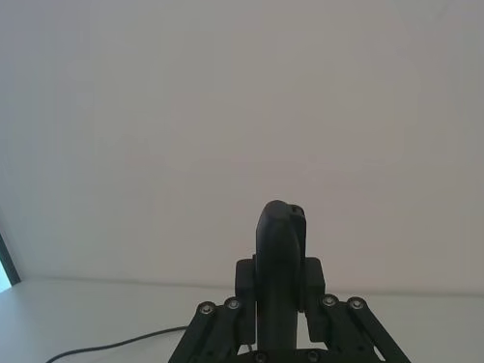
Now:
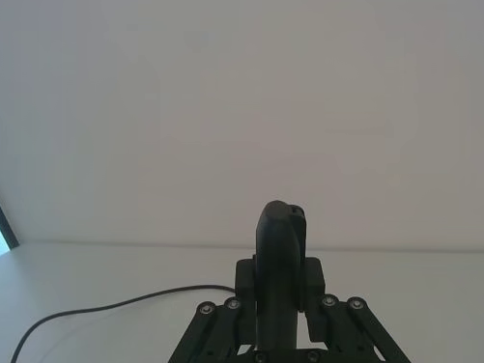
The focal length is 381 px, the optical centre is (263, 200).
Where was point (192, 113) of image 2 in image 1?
[194, 164]
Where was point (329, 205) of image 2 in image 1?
[319, 249]
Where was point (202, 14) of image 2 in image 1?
[205, 80]
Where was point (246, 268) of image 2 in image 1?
on the gripper
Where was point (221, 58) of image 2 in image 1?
[222, 117]
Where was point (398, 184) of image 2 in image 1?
[381, 232]
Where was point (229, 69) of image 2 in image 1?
[229, 126]
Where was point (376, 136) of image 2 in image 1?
[360, 189]
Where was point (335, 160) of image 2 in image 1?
[324, 209]
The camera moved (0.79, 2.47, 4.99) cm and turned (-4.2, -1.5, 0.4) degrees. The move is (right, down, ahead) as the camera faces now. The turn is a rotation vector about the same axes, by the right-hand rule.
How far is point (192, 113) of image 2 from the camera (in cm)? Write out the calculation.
In image 1: (194, 164)
Lens distortion: small
Without the rotation = (194, 164) rotated by (4.2, 1.5, -0.4) degrees = (203, 136)
Disparity in y = 136 − 113 = 23 px
Pixels from centre = 136 − 200 = -64 px
Depth = (focal length × move down − pixels from centre × move ahead) ÷ disparity = (381 × 2.47 − (-64) × 4.99) ÷ 23 = (941.07 − (-319.36)) ÷ 23 = 1260.43 ÷ 23 = 54.8 cm
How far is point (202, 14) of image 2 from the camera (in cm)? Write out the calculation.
In image 1: (205, 80)
Lens distortion: small
Without the rotation = (205, 80) rotated by (4.2, 1.5, -0.4) degrees = (213, 49)
Disparity in y = 49 − 14 = 35 px
Pixels from centre = 49 − 200 = -151 px
Depth = (focal length × move down − pixels from centre × move ahead) ÷ disparity = (381 × 2.47 − (-151) × 4.99) ÷ 35 = (941.07 − (-753.49)) ÷ 35 = 1694.56 ÷ 35 = 48.4 cm
